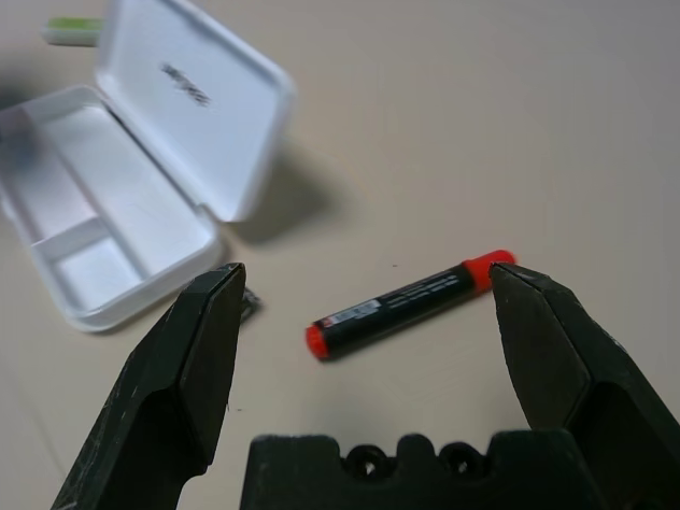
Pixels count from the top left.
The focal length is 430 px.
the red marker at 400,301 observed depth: 0.209 metres
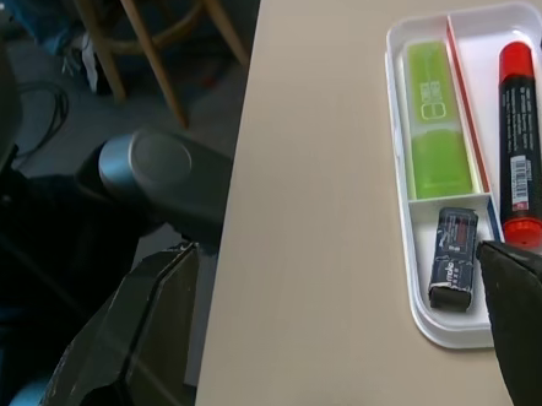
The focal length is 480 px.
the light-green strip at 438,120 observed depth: 0.234 metres
